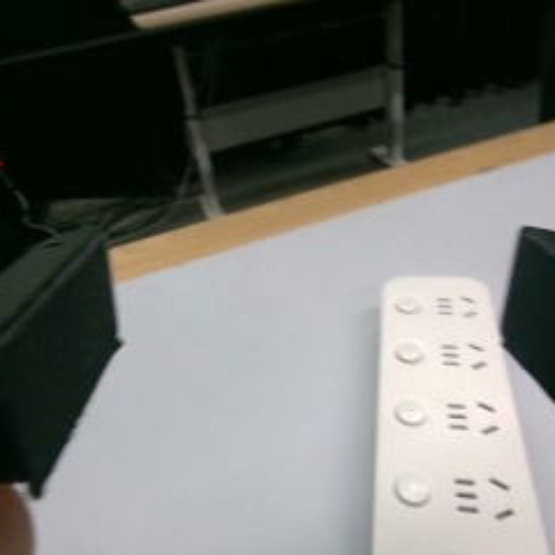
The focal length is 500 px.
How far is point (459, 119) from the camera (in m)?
2.473
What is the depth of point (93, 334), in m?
0.094
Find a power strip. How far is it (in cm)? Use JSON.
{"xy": [454, 484], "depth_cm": 22.5}
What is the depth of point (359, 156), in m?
2.232
